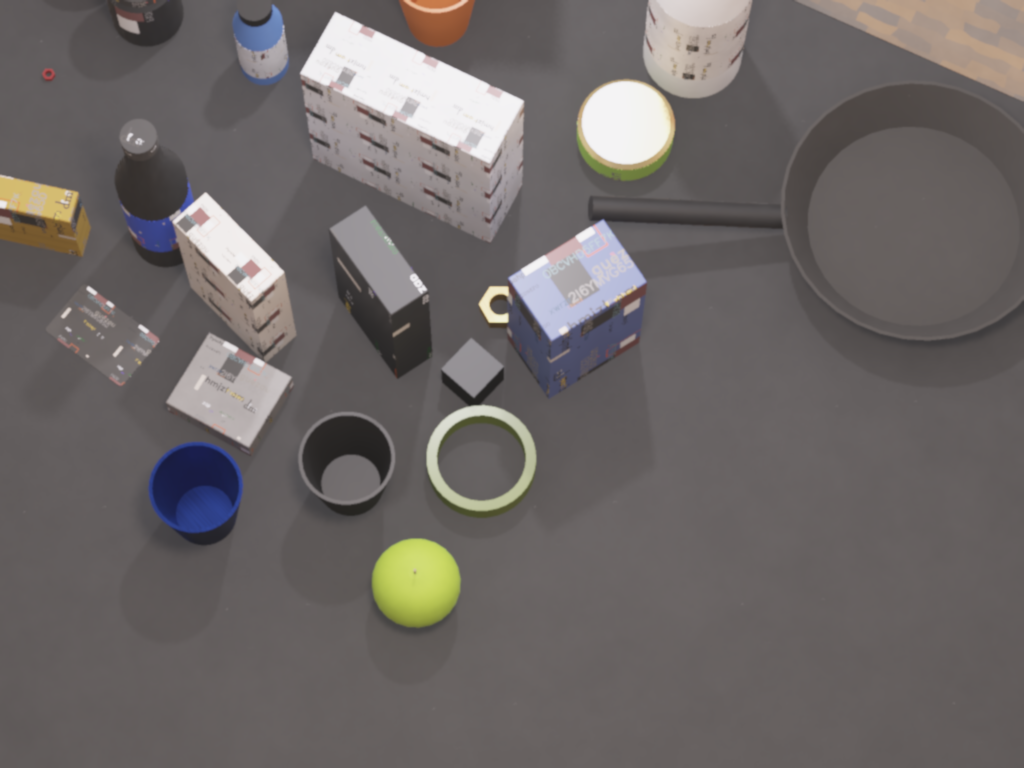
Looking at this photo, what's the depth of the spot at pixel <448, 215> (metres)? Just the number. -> 2.8
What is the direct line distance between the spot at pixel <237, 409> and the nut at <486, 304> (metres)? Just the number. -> 0.2
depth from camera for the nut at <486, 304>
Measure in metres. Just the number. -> 2.7
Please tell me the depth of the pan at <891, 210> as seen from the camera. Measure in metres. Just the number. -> 2.8
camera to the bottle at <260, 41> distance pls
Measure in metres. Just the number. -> 2.7
